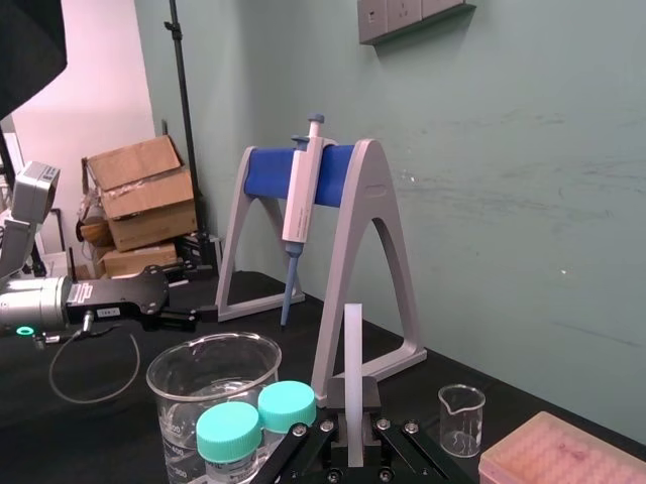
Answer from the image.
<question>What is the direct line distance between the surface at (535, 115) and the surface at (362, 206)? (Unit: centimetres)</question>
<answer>39.4</answer>
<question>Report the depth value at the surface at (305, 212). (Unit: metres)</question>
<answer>0.450</answer>
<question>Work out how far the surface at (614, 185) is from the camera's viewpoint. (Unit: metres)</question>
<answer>0.550</answer>
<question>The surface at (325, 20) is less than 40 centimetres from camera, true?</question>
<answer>no</answer>
